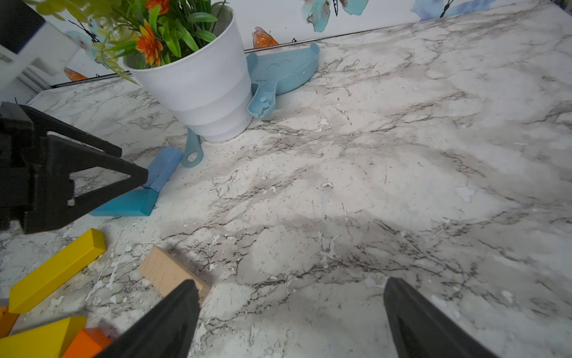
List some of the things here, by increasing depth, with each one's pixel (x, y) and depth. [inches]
- orange block: [89, 342]; 6.8 in
- artificial flower plant: [163, 32]; 7.2 in
- wooden block: [165, 273]; 7.4 in
- white flower pot: [208, 89]; 8.4 in
- blue plastic dustpan: [272, 75]; 13.6 in

